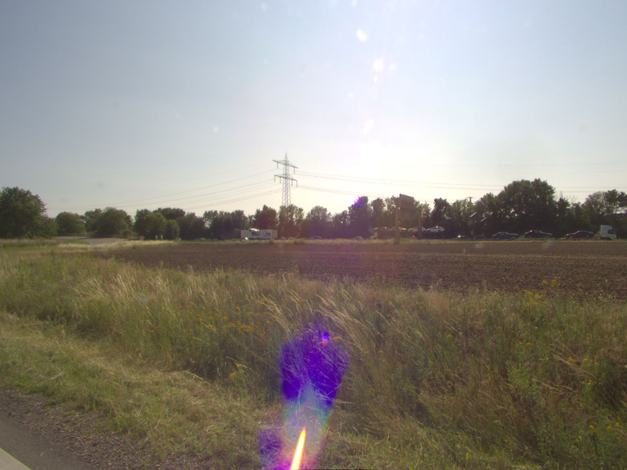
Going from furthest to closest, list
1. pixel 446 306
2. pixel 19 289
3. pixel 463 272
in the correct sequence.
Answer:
pixel 463 272 > pixel 19 289 > pixel 446 306

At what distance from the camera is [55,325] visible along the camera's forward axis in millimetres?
7898

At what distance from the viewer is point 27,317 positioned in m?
8.53

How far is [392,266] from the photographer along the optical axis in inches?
597

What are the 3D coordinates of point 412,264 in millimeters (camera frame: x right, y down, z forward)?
(4110, 1199, 15730)

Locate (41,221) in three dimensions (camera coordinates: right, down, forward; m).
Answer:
(-53.73, -2.62, 79.95)

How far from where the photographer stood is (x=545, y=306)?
5.24m

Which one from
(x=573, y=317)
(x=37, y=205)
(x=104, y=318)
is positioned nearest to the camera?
(x=573, y=317)

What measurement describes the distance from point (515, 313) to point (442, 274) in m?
6.59

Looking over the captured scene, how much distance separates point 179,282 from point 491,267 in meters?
10.8

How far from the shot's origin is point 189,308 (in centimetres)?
758

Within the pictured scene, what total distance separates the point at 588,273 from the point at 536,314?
8.02 metres

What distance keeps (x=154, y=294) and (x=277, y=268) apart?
6998mm

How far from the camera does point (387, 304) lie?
6339 millimetres

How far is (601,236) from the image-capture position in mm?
63483

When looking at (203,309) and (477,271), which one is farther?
(477,271)

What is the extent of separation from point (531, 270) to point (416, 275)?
14.0ft

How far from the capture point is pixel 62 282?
10.8 metres

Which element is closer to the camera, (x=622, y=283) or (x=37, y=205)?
(x=622, y=283)

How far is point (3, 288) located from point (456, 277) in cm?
1257

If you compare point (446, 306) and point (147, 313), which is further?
point (147, 313)

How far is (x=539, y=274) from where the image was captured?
1138cm

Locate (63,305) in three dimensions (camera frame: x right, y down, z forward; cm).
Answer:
(-548, 150, 883)
